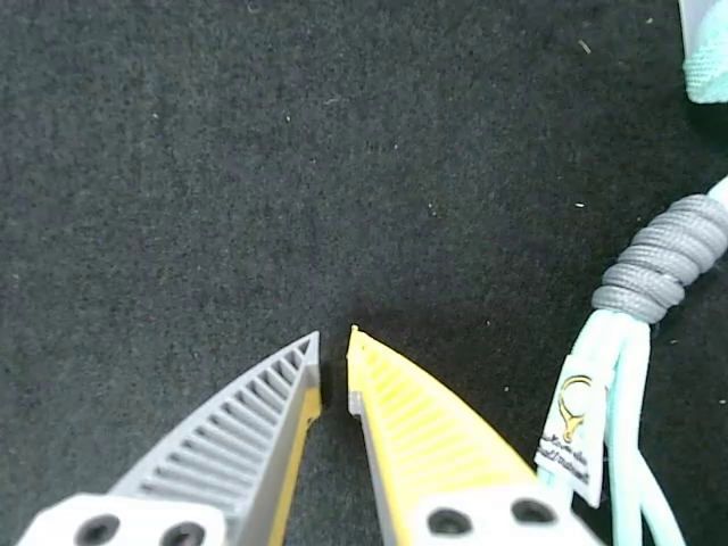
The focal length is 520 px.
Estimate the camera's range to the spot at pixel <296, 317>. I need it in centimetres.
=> around 13.4 centimetres
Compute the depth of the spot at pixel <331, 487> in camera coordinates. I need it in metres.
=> around 0.132 metres
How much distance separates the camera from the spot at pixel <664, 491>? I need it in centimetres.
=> around 13.0 centimetres
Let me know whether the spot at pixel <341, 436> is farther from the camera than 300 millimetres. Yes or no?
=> no
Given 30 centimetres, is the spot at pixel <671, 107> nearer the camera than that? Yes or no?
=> yes
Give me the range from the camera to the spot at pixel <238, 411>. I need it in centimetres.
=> around 9.6 centimetres
